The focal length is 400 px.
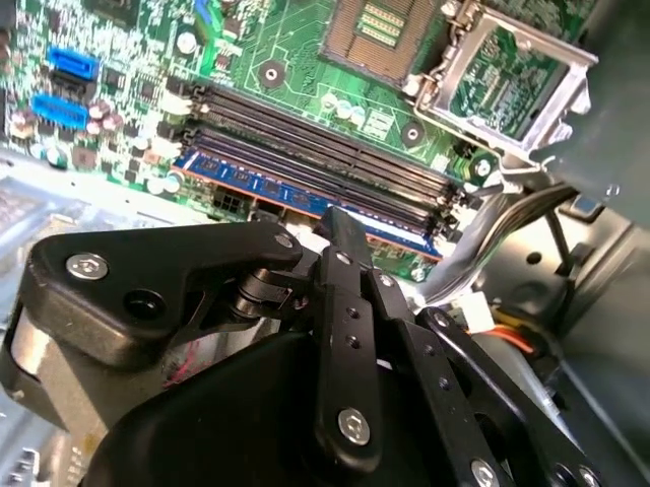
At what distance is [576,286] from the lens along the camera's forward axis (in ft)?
0.87

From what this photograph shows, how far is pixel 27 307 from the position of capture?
6.5 centimetres

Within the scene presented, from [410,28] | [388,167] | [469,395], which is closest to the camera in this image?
[469,395]

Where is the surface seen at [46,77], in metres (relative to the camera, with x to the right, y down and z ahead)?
(-0.127, -0.076, 0.182)

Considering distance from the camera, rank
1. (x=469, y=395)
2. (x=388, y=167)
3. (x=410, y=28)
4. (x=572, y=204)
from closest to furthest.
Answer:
1. (x=469, y=395)
2. (x=410, y=28)
3. (x=388, y=167)
4. (x=572, y=204)

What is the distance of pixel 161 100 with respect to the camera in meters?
0.19

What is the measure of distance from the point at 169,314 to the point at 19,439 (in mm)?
84

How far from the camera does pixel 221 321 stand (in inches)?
3.99

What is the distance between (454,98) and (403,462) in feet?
0.57

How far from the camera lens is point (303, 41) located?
0.18 m

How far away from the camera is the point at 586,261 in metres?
0.26

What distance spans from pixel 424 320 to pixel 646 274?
0.635 feet

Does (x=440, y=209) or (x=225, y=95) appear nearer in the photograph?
(x=225, y=95)

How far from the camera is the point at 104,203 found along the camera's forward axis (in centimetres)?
22.3

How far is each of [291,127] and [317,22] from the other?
47 millimetres

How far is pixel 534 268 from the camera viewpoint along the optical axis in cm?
25.9

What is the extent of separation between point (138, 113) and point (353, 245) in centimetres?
12.9

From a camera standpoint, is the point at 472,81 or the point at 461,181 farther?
the point at 461,181

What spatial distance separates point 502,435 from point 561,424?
12.5 cm

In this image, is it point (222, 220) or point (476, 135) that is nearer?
point (476, 135)

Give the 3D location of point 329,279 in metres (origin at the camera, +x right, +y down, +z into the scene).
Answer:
(0.001, 0.010, 0.104)

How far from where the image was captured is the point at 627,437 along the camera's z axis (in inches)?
7.72

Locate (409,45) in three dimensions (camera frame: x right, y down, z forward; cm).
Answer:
(3.9, -9.0, 18.2)
